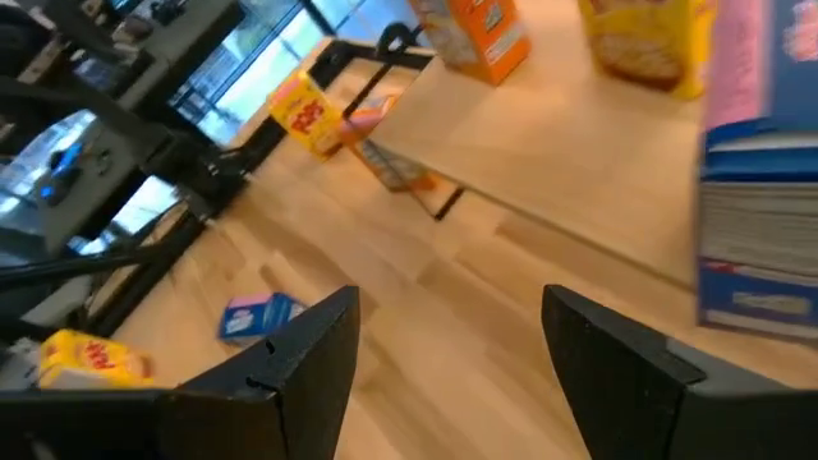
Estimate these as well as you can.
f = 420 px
Picture-wise, does getting the blue box near (x=257, y=314) to the yellow cereal box near (x=302, y=109) require moving it down or up?
(1) down (2) up
2

Left or right: in which direction does the blue box near (x=257, y=314) need to move to be horizontally centred, with the camera kept still?
(1) left (2) right
2

Would the yellow cereal box near (x=302, y=109) turn out narrow enough for fingers spreading to 100 mm?
(1) No (2) Yes
2

Would carrying the yellow cereal box near (x=302, y=109) to the blue box near (x=257, y=314) move it farther from the camera or closer to the camera?
(1) farther (2) closer
2

